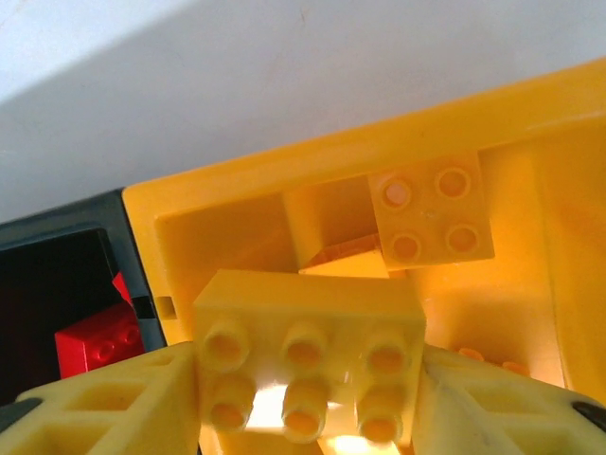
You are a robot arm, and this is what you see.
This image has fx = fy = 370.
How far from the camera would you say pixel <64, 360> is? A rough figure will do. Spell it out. seven inches
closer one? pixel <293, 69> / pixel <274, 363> pixel <274, 363>
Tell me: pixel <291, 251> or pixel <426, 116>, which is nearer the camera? pixel <426, 116>
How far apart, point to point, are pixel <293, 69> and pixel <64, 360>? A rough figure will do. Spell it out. seven inches
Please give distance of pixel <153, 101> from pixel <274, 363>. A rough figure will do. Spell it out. six inches
